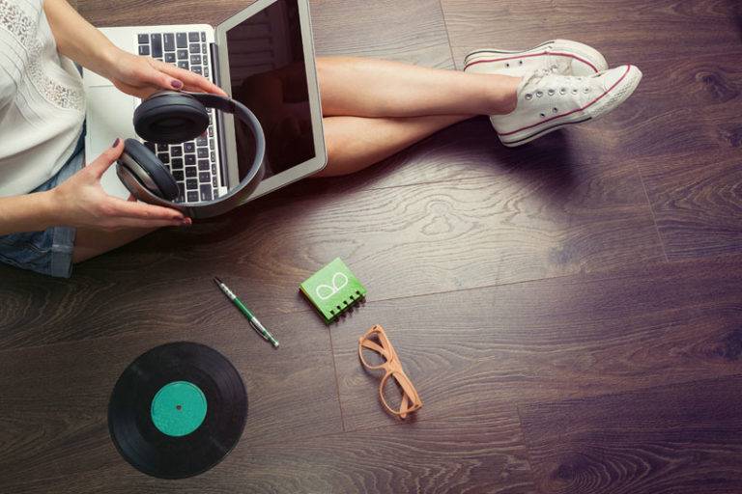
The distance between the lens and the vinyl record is 1.4 metres.
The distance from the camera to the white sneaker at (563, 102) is 1.5 metres.
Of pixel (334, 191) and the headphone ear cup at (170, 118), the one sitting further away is pixel (334, 191).
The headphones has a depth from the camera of 1.2 metres.
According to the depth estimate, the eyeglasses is 1.4 metres from the camera.
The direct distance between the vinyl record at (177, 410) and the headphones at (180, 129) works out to 0.5 metres.
